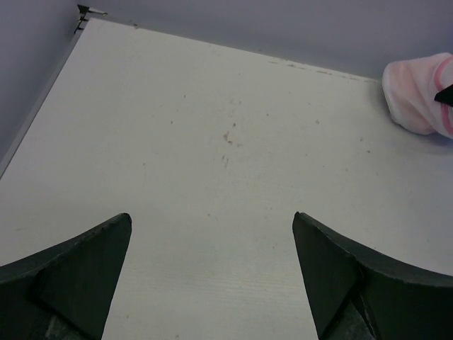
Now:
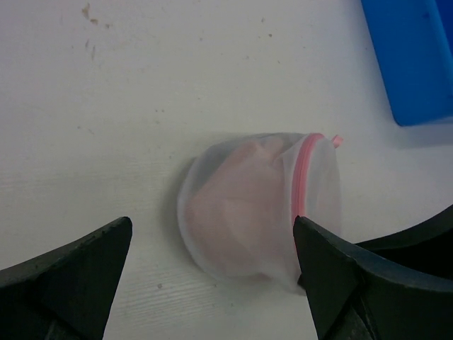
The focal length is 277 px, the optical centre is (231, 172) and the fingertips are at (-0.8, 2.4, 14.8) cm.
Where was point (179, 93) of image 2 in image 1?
[285, 195]
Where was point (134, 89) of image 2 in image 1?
[251, 190]
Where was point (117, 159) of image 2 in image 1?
[231, 243]
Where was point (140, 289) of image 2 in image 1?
out of view
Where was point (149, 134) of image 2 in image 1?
[258, 226]
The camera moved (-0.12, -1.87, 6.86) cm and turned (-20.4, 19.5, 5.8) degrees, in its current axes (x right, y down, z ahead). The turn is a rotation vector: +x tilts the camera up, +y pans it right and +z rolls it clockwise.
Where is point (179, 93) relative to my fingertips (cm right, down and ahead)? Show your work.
In image 1: (285, 195)
Lens distortion: small
Corrected for the turn = (285, 195) rotated by (20.4, -19.5, -5.8) degrees = (186, 93)
Disparity in x = 186 - 179 = 7 px, too small to triangulate
Estimated depth ≈ 34.9 cm
Right of the camera = (x - centre x) · depth / focal length = (179 - 231) · 34.9 / 277 = -6.6 cm
Down from the camera = (y - centre y) · depth / focal length = (93 - 172) · 34.9 / 277 = -10.0 cm
From the fingertips = (right, down, depth) - fingertips = (-6.6, -10.0, 34.9) - (-0.8, 2.4, 14.8) = (-5.8, -12.4, 20.1) cm
Between the fingers? no
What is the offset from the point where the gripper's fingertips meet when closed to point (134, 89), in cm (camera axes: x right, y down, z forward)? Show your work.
In image 1: (251, 190)
Lens distortion: small, but the parallax is too slight for a reliable depth
Estimated depth ≈ 32.3 cm
Right of the camera = (x - centre x) · depth / focal length = (134 - 231) · 32.3 / 277 = -11.3 cm
Down from the camera = (y - centre y) · depth / focal length = (89 - 172) · 32.3 / 277 = -9.7 cm
From the fingertips = (right, down, depth) - fingertips = (-11.3, -9.7, 32.3) - (-0.8, 2.4, 14.8) = (-10.5, -12.1, 17.5) cm
Between the fingers? no
